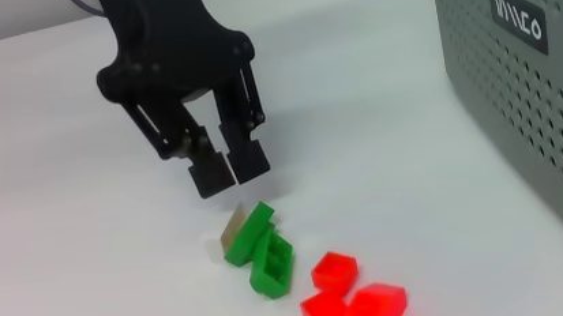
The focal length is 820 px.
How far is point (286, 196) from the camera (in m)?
0.452
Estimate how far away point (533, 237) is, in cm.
39.3
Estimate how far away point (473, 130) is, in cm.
48.2
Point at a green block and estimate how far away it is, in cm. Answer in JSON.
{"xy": [274, 254], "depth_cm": 40.0}
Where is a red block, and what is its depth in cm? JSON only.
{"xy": [374, 313], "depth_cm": 34.4}
